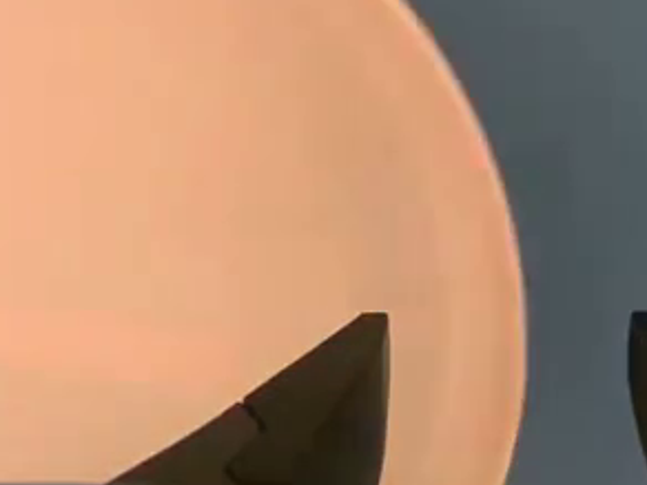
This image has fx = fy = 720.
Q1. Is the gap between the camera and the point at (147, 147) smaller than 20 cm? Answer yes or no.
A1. yes

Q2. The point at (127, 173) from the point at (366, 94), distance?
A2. 4.7 cm

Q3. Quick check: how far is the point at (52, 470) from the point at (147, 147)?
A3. 7.0 cm

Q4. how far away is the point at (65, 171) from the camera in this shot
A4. 14.2 cm

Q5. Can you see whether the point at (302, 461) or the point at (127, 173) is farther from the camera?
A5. the point at (127, 173)

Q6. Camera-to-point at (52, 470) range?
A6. 15.6 cm

